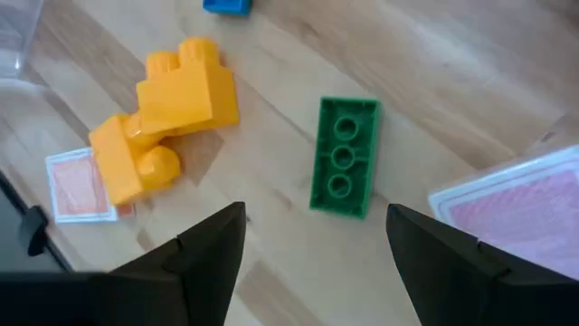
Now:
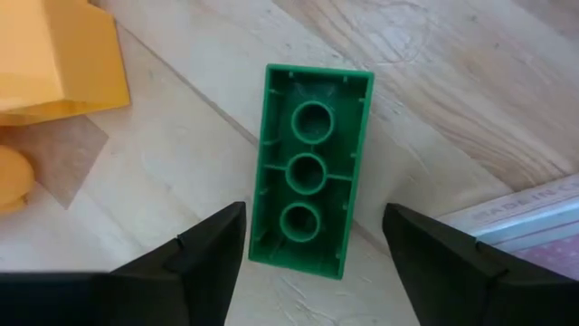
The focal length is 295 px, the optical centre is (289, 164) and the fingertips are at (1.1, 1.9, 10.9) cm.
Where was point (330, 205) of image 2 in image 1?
[356, 175]
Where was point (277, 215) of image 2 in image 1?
[326, 182]
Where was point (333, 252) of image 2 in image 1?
[358, 203]
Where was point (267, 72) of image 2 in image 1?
[321, 101]
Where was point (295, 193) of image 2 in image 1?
[336, 169]
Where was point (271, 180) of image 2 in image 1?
[322, 162]
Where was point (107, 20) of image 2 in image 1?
[229, 73]
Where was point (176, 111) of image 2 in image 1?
[266, 125]
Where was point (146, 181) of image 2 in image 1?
[246, 168]
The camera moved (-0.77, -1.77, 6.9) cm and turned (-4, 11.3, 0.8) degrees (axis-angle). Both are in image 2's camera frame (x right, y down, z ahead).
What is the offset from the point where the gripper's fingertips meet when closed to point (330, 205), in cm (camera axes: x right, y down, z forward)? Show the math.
Match in image 1: (356, 175)
Lens distortion: small
Corrected for the turn = (356, 175) rotated by (4, -11.3, -0.8) degrees = (297, 154)
Disparity in y = 154 - 205 = -51 px
Pixels from centre = 154 - 164 = -10 px
Depth = (focal length * move down - pixels from centre * move ahead) / disparity = (295 * (-1.77) - (-10) * 6.9) / (-51) = (-522.15 - (-69)) / (-51) = -453.15 / (-51) = 8.9 cm
Right of the camera = (x - centre x) * depth / focal length = (330 - 289) * 8.9 / 295 = 1.2 cm
Down from the camera = (y - centre y) * depth / focal length = (205 - 164) * 8.9 / 295 = 1.2 cm
Offset = (right, down, depth) - fingertips = (1.2, 1.2, 8.9) - (1.1, 1.9, 10.9) = (0.1, -0.7, -2.0) cm
Would the fingertips close on that exact spot? maybe
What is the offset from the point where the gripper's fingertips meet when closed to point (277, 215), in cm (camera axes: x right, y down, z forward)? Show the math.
Match in image 1: (326, 182)
Lens distortion: small
Corrected for the turn = (326, 182) rotated by (4, -11.3, -0.8) degrees = (268, 161)
Disparity in y = 161 - 215 = -54 px
Pixels from centre = 161 - 164 = -3 px
Depth = (focal length * move down - pixels from centre * move ahead) / disparity = (295 * (-1.77) - (-3) * 6.9) / (-54) = (-522.15 - (-20.7)) / (-54) = -501.45 / (-54) = 9.3 cm
Right of the camera = (x - centre x) * depth / focal length = (277 - 289) * 9.3 / 295 = -0.4 cm
Down from the camera = (y - centre y) * depth / focal length = (215 - 164) * 9.3 / 295 = 1.6 cm
Offset = (right, down, depth) - fingertips = (-0.4, 1.6, 9.3) - (1.1, 1.9, 10.9) = (-1.5, -0.3, -1.6) cm
Would the fingertips close on that exact spot? yes
